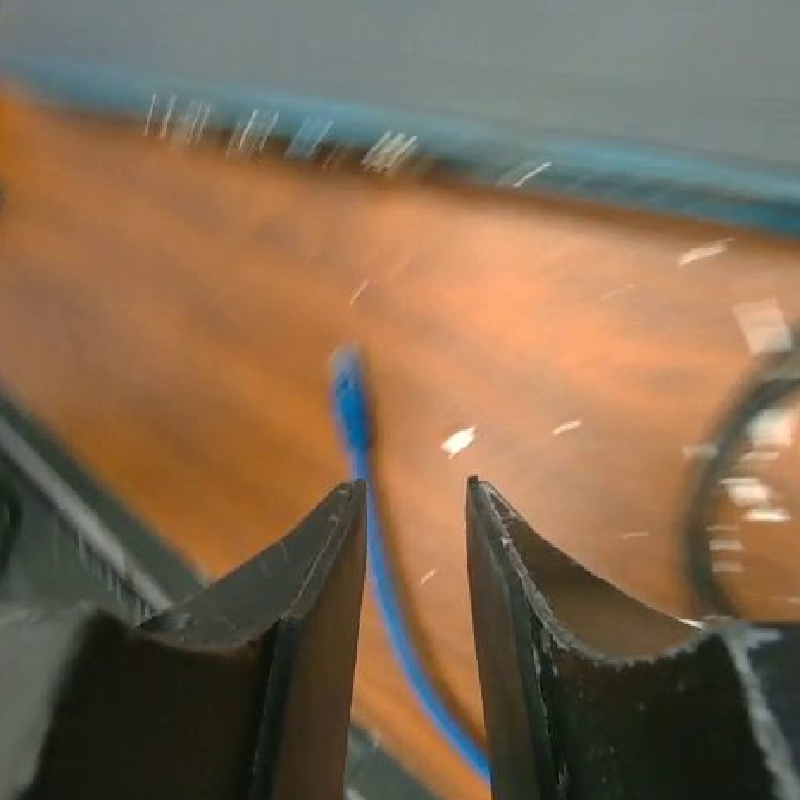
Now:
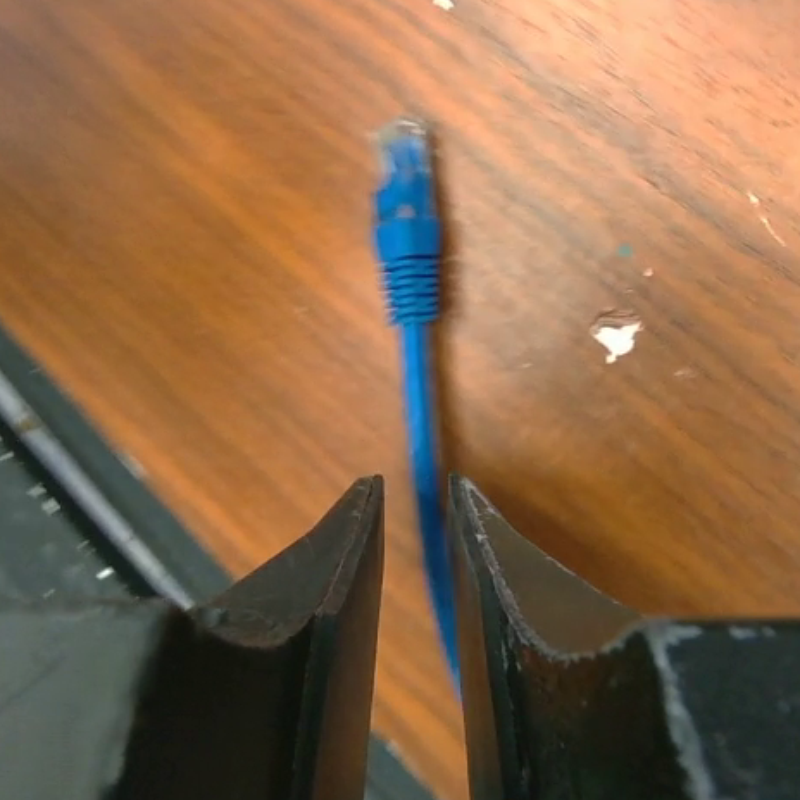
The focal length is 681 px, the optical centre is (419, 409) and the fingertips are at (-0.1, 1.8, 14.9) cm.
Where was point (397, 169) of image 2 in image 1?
[342, 369]
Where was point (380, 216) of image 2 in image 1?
[335, 395]
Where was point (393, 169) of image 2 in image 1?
[340, 369]
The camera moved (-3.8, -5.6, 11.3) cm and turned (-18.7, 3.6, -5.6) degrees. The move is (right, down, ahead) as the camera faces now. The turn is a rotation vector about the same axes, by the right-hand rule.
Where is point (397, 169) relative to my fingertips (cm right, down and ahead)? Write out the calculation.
Match in image 1: (342, 369)
Lens distortion: small
Without the rotation = (342, 369) rotated by (18.7, -3.6, 5.6) degrees = (306, 121)
Disparity in x = 306 - 397 = -91 px
Pixels from centre = 306 - 419 = -113 px
Depth = (focal length * move right - pixels from centre * move ahead) / disparity = (681 * (-3.8) - (-113) * 11.3) / (-91) = (-2587.8 - (-1276.9)) / (-91) = -1310.9 / (-91) = 14.4 cm
Right of the camera = (x - centre x) * depth / focal length = (397 - 419) * 14.4 / 681 = -0.5 cm
Down from the camera = (y - centre y) * depth / focal length = (169 - 409) * 14.4 / 681 = -5.1 cm
From the fingertips = (right, down, depth) - fingertips = (-0.5, -5.1, 14.4) - (-0.1, 1.8, 14.9) = (-0.4, -6.9, -0.5) cm
Between the fingers? no
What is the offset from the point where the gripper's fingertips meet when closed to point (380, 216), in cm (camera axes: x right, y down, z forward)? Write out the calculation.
Match in image 1: (335, 395)
Lens distortion: small
Without the rotation = (335, 395) rotated by (18.7, -3.6, 5.6) degrees = (297, 150)
Disparity in x = 297 - 380 = -83 px
Pixels from centre = 297 - 419 = -122 px
Depth = (focal length * move right - pixels from centre * move ahead) / disparity = (681 * (-3.8) - (-122) * 11.3) / (-83) = (-2587.8 - (-1378.6)) / (-83) = -1209.2 / (-83) = 14.6 cm
Right of the camera = (x - centre x) * depth / focal length = (380 - 419) * 14.6 / 681 = -0.8 cm
Down from the camera = (y - centre y) * depth / focal length = (216 - 409) * 14.6 / 681 = -4.1 cm
From the fingertips = (right, down, depth) - fingertips = (-0.8, -4.1, 14.6) - (-0.1, 1.8, 14.9) = (-0.7, -5.9, -0.3) cm
Between the fingers? no
